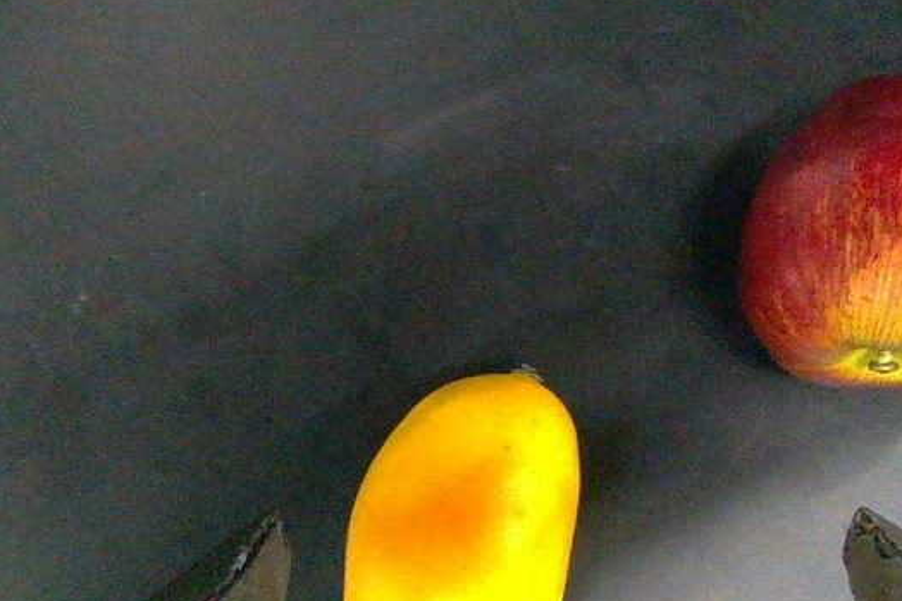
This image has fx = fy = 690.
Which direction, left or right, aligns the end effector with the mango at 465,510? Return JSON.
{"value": "left"}

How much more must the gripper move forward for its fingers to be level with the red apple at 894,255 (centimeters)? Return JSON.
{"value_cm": 6.8}

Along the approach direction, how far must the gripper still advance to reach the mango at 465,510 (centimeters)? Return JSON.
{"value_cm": 5.4}

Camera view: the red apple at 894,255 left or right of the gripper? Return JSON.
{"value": "right"}

